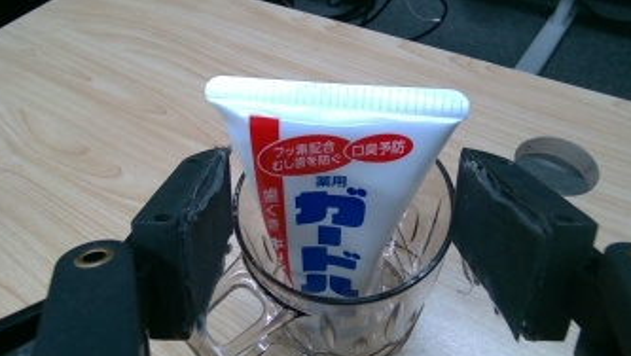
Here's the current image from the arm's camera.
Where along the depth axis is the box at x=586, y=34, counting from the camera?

not visible

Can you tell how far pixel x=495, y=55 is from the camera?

about 52.0 inches

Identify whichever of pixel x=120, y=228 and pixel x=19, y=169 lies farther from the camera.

pixel x=19, y=169

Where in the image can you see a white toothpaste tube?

x=336, y=186

